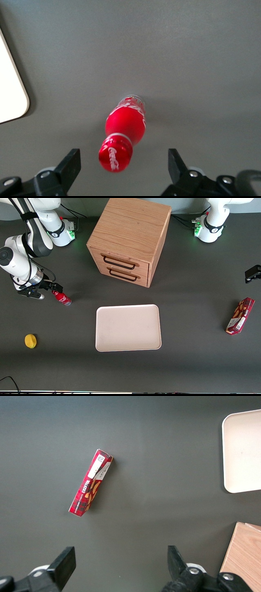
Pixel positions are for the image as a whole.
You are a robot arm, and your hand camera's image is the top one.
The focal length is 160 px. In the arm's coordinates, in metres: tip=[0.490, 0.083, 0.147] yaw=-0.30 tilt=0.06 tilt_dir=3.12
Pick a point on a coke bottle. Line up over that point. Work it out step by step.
Coke bottle: pixel (124, 131)
Going straight down, the gripper lands at: (122, 152)
Offset right in the picture ~ 0.003 m
Offset up in the picture ~ 0.021 m
Picture right, in the arm's axes = (cos(yaw), sin(yaw)) = (cos(-0.30), sin(-0.30)) = (0.955, -0.296)
Picture up, in the arm's axes = (-sin(yaw), cos(yaw)) = (0.296, 0.955)
Move = offset right * picture right + offset up * picture up = 0.003 * (0.955, -0.296) + 0.021 * (0.296, 0.955) = (0.009, 0.019) m
Target = tip + move = (0.490, 0.083) + (0.009, 0.019) = (0.499, 0.102) m
Length of the move = sqrt(0.009**2 + 0.019**2) = 0.021 m
Already lined up (within 0.02 m)? 0.021 >= 0.02, so no
